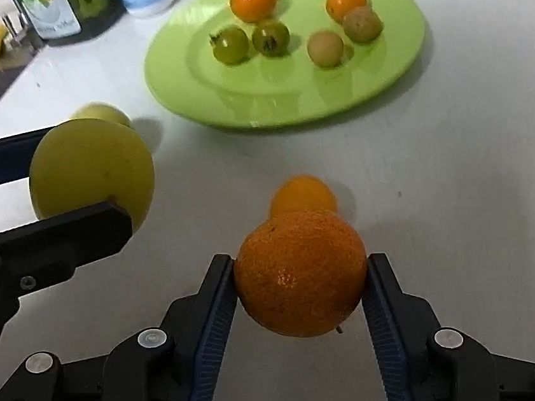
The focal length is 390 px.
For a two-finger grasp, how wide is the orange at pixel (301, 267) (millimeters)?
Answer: Roughly 37 millimeters.
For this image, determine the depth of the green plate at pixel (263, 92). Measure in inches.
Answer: Roughly 10.5 inches.
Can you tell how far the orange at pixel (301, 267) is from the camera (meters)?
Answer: Roughly 0.101 meters.
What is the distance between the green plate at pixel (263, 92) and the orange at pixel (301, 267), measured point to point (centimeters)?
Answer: Roughly 18.3 centimeters.
